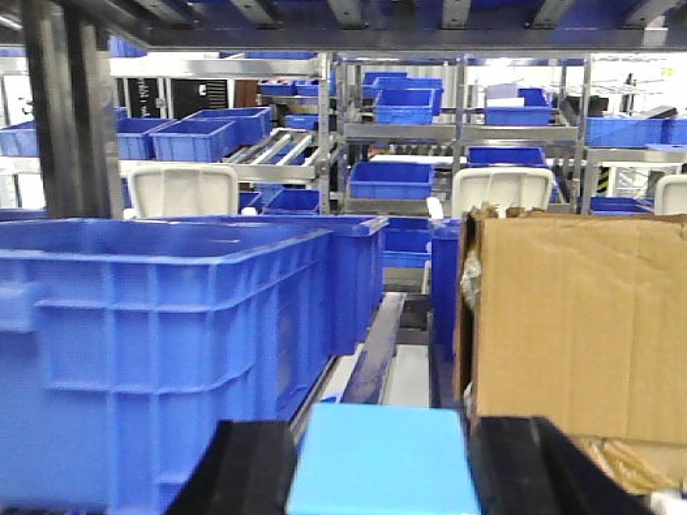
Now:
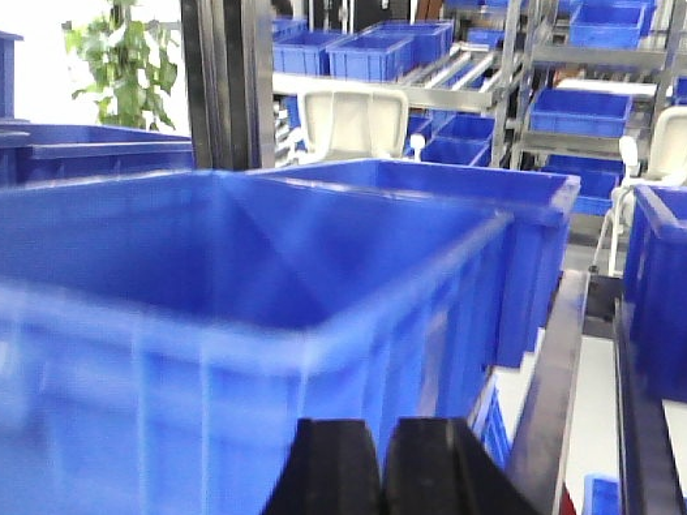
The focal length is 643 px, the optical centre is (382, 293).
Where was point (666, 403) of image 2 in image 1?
hidden
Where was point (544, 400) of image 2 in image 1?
[370, 363]
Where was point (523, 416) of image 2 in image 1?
[355, 370]
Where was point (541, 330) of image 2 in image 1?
[368, 328]
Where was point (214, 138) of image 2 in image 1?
[67, 206]
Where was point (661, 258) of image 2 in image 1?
[442, 256]
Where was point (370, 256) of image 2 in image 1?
hidden
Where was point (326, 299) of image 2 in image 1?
hidden
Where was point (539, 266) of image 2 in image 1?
[357, 270]
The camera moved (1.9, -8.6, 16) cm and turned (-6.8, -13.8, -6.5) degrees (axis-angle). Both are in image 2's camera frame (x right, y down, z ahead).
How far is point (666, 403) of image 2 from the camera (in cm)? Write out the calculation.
In image 1: hidden, so can't triangulate
Estimated depth ≈ 59.9 cm
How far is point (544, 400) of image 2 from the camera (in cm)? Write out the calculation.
In image 1: (370, 363)
Lens distortion: small
With the camera's turn undone = (370, 363) rotated by (6.8, 13.8, 6.5) degrees = (523, 294)
Parallax in y = 294 − 400 = -106 px
Pixels from centre = 294 − 293 = 1 px
Depth = (focal length × move down − pixels from centre × move ahead) / parallax = (643 × (-8.6) − 1 × 16) / (-106) = (-5529.8 − 16) / (-106) = -5545.8 / (-106) = 52.3 cm
